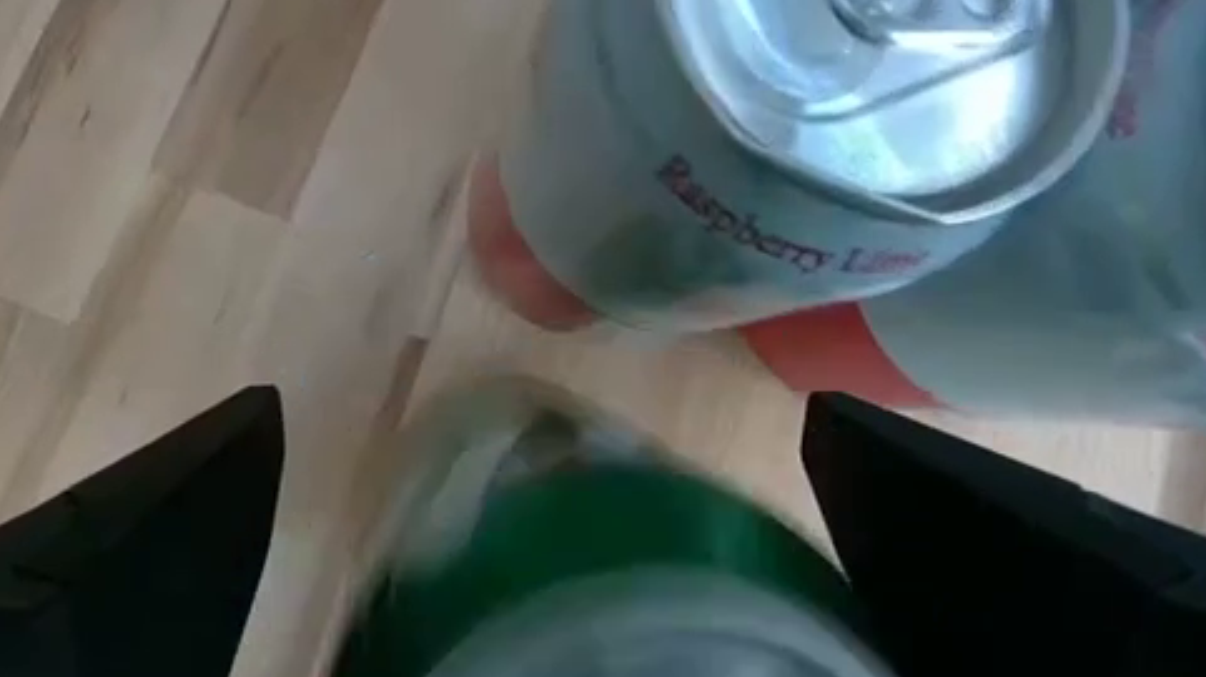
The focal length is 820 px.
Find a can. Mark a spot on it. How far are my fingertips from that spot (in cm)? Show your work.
Where the fingertips would meet: at (565, 419), depth ≈ 10.9 cm
Can: at (836, 28), depth ≈ 8.6 cm
Ahead = object depth - fingertip depth = 8.6 - 10.9 = -2.3 cm
Right of the fingertips ≈ 2.6 cm
Down from the fingertips ≈ -4.5 cm
Total distance = √(ahead² + right² + down²) = √((-2.3)² + 2.6² + (-4.5)²) = 5.7 cm
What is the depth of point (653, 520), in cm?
8.3
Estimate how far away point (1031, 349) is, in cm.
11.7
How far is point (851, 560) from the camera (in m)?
0.095
